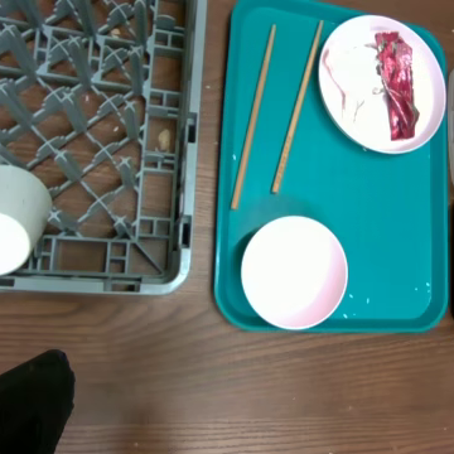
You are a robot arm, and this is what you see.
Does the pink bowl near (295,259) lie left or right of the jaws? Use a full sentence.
Compared with the jaws, the pink bowl near (295,259) is off to the right.

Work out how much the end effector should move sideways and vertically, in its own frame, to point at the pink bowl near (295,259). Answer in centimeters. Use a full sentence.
Move the gripper 2.9 cm to the right and 16.3 cm down.

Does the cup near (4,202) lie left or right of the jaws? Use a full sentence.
Compared with the jaws, the cup near (4,202) is off to the left.

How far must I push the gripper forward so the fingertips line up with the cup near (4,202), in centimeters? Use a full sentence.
Projected onto the approach axis, the distance from the fingertips to the cup near (4,202) comes to 22.5 cm.

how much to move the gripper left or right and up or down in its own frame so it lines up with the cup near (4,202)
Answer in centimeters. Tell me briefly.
You'd move 20.9 cm to the left and 5.0 cm down.

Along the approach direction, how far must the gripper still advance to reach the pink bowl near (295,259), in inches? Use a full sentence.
To be level with the pink bowl near (295,259), the gripper must still advance 13.0 in.

